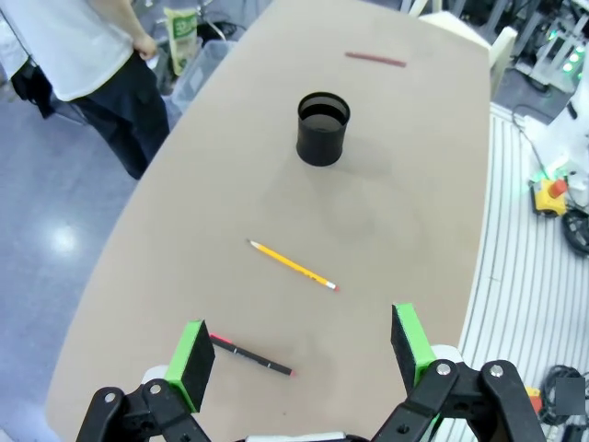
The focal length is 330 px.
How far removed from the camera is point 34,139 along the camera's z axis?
1737mm

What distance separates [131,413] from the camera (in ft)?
0.28

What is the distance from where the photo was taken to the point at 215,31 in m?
1.99

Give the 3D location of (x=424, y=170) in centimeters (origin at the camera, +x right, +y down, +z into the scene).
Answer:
(23.5, -10.2, 57.2)

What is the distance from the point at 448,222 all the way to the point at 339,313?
24.8 cm

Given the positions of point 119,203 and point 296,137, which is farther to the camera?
point 119,203

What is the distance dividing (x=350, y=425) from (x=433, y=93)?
65.8 centimetres

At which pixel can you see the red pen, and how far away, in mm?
(251, 354), 449 mm

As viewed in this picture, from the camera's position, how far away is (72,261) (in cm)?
145.9

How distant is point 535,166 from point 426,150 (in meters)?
0.44

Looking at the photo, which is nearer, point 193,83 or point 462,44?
point 462,44

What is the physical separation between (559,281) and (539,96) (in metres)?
2.16

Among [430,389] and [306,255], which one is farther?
[306,255]

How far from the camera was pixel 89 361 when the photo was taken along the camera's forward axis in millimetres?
443

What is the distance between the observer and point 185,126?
23.74 inches

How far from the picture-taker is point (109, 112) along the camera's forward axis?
105.0 cm

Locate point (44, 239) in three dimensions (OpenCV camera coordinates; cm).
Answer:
(-139.9, 7.1, 149.4)

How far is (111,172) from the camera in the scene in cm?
163.8
